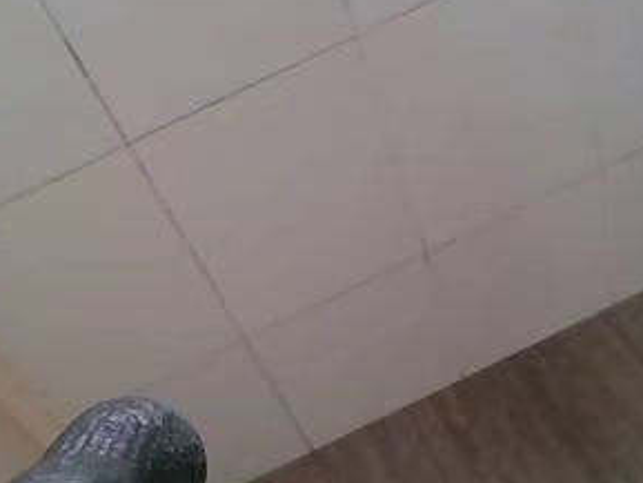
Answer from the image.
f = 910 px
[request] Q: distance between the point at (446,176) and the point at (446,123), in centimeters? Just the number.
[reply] 5.8
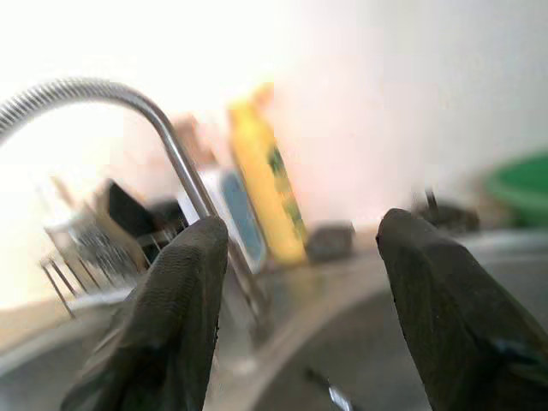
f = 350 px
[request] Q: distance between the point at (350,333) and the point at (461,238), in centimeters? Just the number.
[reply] 14.8
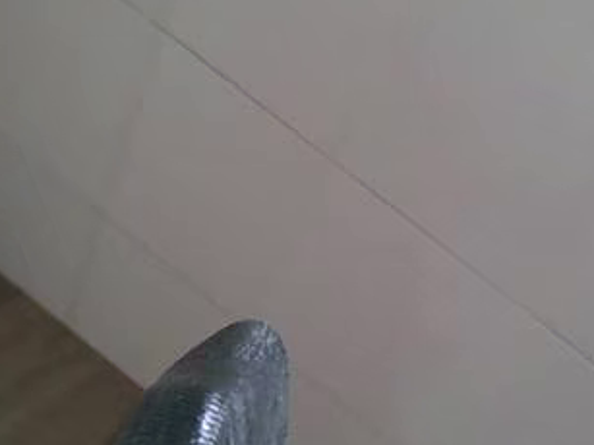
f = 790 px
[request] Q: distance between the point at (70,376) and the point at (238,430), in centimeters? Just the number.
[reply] 96.8
